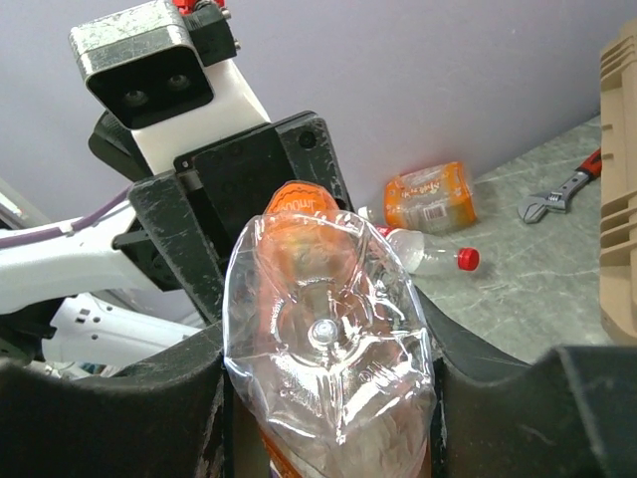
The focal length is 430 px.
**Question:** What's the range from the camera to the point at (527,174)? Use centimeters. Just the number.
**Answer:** 69.2

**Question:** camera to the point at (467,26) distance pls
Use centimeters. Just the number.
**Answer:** 61.0

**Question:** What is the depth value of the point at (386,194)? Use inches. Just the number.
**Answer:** 28.4

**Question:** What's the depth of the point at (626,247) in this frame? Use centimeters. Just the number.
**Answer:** 31.0

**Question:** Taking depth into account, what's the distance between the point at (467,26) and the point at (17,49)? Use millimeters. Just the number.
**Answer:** 587

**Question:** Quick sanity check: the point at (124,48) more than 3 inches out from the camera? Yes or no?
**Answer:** Yes

